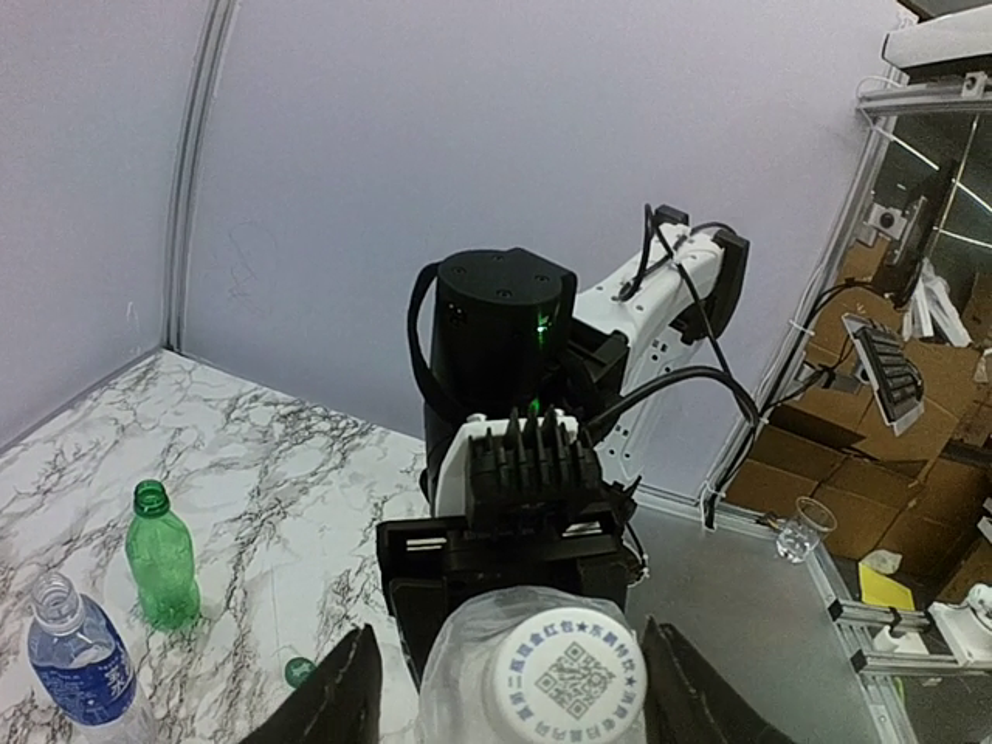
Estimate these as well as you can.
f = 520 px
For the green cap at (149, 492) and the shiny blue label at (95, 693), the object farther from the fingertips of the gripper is the green cap.
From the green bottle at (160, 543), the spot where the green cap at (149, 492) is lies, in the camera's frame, 0.1 cm left, 4.4 cm up and 0.6 cm back.
